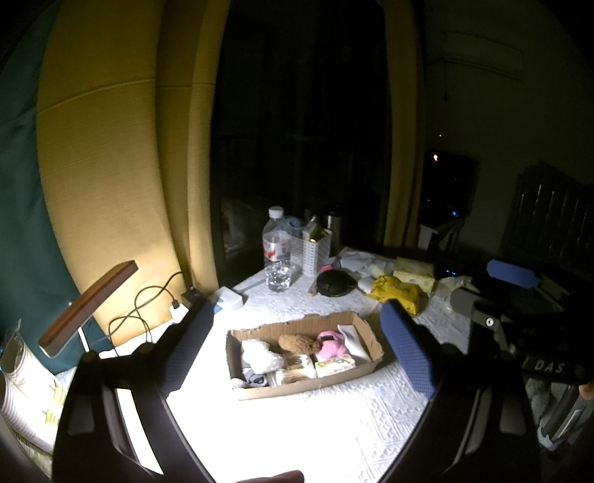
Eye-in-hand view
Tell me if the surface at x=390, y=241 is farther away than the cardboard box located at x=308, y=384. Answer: yes
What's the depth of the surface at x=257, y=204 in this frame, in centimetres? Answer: 71.9 cm
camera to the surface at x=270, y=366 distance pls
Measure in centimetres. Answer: 32.7 cm
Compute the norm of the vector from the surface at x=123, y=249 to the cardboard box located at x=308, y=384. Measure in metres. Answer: 0.375 m
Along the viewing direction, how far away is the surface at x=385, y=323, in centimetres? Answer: 10.4 cm
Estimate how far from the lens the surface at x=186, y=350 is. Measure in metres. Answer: 0.079 m
